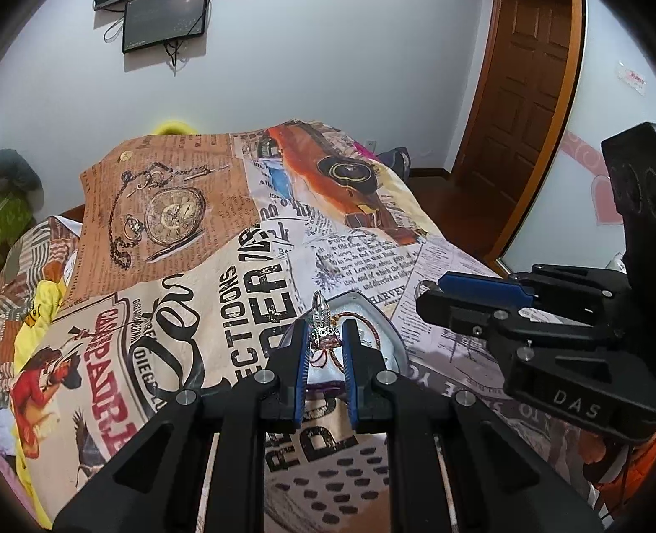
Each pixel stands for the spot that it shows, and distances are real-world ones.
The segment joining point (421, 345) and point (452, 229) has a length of 149.4 cm.
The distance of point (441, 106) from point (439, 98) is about 7.9 cm.
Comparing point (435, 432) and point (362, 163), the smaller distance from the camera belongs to point (435, 432).
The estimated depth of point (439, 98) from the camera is 145.7 cm.
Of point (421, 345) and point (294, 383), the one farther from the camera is point (421, 345).
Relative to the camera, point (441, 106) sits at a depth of 152.0 cm.
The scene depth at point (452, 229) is 149.9 cm.
